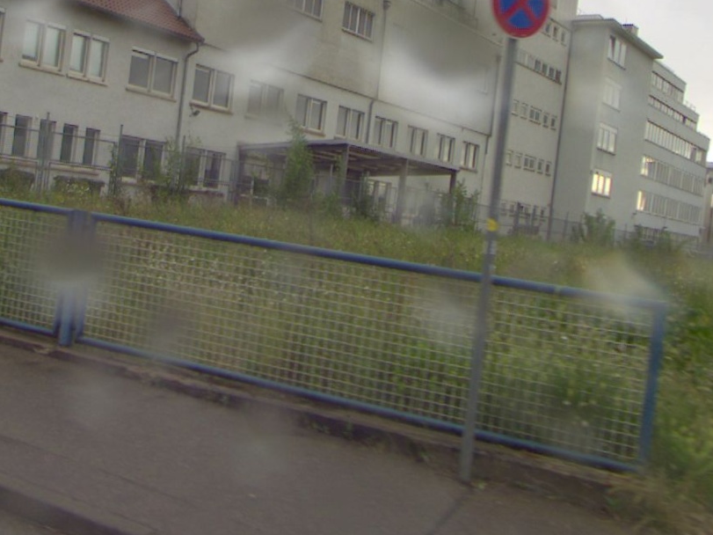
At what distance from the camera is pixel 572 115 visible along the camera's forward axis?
67458 millimetres

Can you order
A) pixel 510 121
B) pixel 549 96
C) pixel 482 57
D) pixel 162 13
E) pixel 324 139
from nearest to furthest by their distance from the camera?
pixel 162 13
pixel 324 139
pixel 482 57
pixel 510 121
pixel 549 96

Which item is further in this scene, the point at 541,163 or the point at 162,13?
the point at 541,163

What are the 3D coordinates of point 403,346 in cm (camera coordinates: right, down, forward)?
(31, 53, 640)

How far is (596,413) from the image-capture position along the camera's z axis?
18.6 ft

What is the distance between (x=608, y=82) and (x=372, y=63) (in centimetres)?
2983

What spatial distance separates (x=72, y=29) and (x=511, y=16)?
25.9m

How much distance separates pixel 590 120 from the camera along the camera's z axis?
66828mm

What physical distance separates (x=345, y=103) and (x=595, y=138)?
2982 centimetres

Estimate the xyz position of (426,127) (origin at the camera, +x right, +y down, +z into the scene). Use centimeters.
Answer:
(383, -767, 5007)

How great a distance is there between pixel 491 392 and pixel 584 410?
0.55m

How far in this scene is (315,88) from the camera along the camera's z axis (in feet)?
132

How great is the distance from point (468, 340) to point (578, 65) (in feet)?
213

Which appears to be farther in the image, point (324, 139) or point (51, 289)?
point (324, 139)

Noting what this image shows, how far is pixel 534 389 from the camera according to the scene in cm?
590

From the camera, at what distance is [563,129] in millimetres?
67725

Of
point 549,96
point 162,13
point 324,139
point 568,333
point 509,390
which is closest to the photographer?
point 509,390

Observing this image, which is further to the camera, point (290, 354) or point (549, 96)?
point (549, 96)

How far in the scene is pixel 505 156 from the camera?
59884 mm

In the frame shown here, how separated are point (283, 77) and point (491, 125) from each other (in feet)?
73.1

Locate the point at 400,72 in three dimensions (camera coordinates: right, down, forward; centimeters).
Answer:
(223, -997, 4665)

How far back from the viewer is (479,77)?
5511cm

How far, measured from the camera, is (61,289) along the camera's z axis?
673 cm
